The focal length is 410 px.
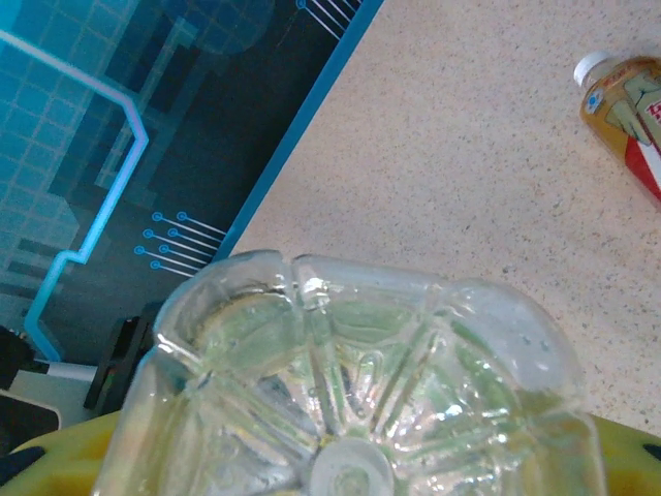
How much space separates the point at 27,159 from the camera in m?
0.594

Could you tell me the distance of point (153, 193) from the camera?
708 millimetres

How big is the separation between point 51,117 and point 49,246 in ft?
0.691

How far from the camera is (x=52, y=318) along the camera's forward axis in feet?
2.348

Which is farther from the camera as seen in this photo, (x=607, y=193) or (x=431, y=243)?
(x=431, y=243)

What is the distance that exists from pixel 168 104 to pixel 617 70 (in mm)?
606

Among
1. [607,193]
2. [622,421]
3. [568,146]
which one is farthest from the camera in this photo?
[568,146]

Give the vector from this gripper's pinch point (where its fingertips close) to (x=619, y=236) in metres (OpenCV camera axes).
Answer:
(0.229, -0.047, 0.227)

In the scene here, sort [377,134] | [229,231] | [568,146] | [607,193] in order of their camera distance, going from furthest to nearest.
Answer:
[229,231] → [377,134] → [568,146] → [607,193]

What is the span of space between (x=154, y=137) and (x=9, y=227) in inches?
10.23

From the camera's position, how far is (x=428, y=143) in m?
0.496

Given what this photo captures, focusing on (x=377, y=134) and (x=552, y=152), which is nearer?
(x=552, y=152)

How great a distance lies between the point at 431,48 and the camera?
0.546m

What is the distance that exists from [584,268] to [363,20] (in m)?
0.575

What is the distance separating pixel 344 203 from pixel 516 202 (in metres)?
0.242

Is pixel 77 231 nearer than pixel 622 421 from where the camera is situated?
No

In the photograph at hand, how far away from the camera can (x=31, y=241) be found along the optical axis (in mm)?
645

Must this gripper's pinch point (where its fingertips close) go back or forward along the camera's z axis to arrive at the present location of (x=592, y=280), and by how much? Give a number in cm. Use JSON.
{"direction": "forward", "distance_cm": 23.1}

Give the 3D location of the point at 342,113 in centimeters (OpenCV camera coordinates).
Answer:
(1.7, -22.2, 64.5)

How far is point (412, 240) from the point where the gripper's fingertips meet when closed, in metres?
0.385

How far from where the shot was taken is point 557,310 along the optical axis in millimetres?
335

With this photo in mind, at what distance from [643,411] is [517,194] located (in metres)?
0.205

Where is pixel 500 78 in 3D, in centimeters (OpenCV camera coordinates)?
(18.9, -19.6, 45.1)

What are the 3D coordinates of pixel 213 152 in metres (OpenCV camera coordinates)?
(-0.214, -0.179, 0.726)

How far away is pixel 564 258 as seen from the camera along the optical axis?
344 millimetres

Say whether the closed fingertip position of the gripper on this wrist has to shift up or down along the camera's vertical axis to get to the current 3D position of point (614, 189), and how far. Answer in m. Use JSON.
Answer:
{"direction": "up", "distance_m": 0.087}

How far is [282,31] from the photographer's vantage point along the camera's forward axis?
2.255 feet
